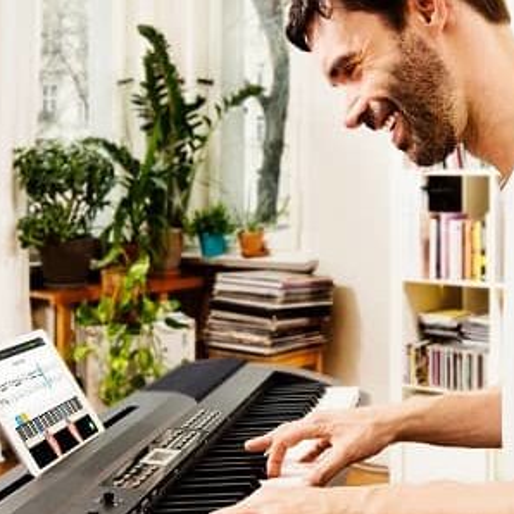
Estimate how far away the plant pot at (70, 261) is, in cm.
417.2
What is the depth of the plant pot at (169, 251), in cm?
449.6
